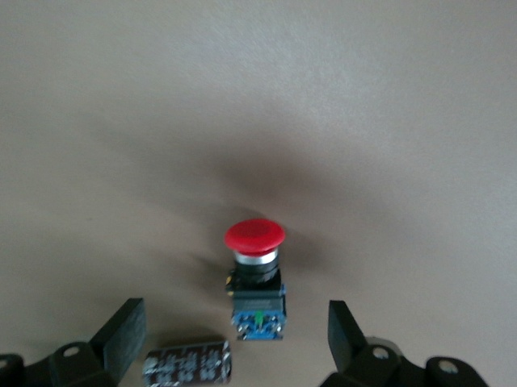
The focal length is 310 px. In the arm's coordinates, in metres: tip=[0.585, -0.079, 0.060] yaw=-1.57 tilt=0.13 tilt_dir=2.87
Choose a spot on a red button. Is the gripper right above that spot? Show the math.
Red button: pixel (254, 241)
Spot straight below the gripper: (245, 273)
Offset right in the image ≈ 0.007 m
Offset up in the image ≈ 0.022 m
Image right, in the arm's axes = (cos(yaw), sin(yaw)) = (cos(-1.57), sin(-1.57)) = (0.001, -1.000)
Image up, in the arm's axes = (-sin(yaw), cos(yaw)) = (1.000, 0.001)
Move = offset right * image right + offset up * image up = 0.007 * (0.001, -1.000) + 0.022 * (1.000, 0.001) = (0.022, -0.007) m
Target = tip + move = (0.585, -0.079) + (0.022, -0.007) = (0.607, -0.086) m
Distance to move = sqrt(0.022^2 + (-0.007)^2) = 0.023 m
Lined up (within 0.02 m)? 0.023 >= 0.02, so no
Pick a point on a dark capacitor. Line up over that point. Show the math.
Dark capacitor: pixel (187, 368)
Spot straight below the gripper: (245, 273)
Offset right in the image ≈ -0.045 m
Offset up in the image ≈ -0.081 m
Image right, in the arm's axes = (cos(yaw), sin(yaw)) = (cos(-1.57), sin(-1.57)) = (0.001, -1.000)
Image up, in the arm's axes = (-sin(yaw), cos(yaw)) = (1.000, 0.001)
Move = offset right * image right + offset up * image up = -0.045 * (0.001, -1.000) + (-0.081) * (1.000, 0.001) = (-0.081, 0.045) m
Target = tip + move = (0.585, -0.079) + (-0.081, 0.045) = (0.504, -0.034) m
Distance to move = sqrt((-0.081)^2 + 0.045^2) = 0.093 m
Lined up before moving (within 0.02 m)? 0.093 >= 0.02, so no
